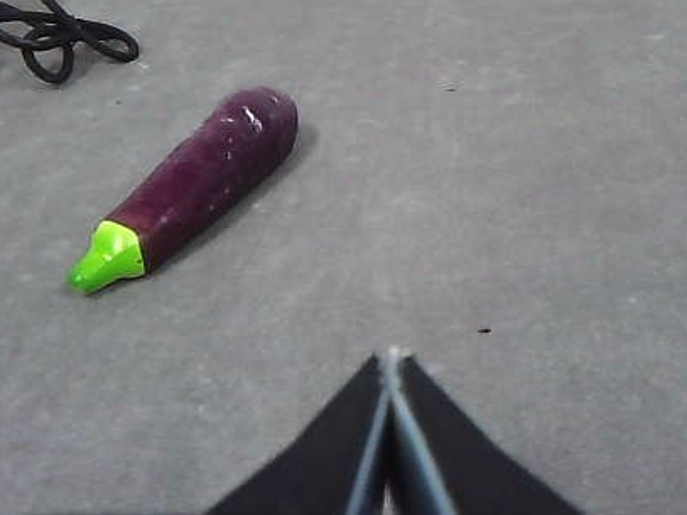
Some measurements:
pixel column 21, row 284 depth - 357 millimetres
straight-line distance pixel column 461, row 362 to pixel column 267, row 265 - 108 millimetres
pixel column 638, row 406–pixel column 178, row 289 distance - 200 millimetres
pixel column 441, row 477 to pixel column 21, row 284 dist - 312 millimetres
pixel column 461, row 362 observed depth - 297 millimetres
pixel column 638, row 406 distance to camera - 272 millimetres
